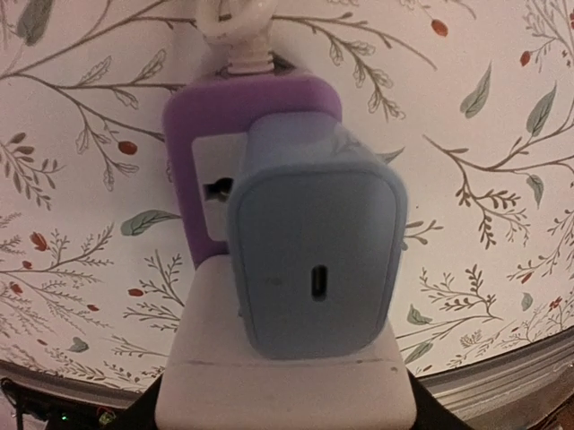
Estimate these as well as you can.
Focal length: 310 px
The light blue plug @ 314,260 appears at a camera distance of 2 inches.
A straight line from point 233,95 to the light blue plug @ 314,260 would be 2 inches long.
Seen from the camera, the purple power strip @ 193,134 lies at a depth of 3 inches.
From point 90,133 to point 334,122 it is 4 inches.
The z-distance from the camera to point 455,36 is 4 inches.
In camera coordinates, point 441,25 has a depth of 4 inches.
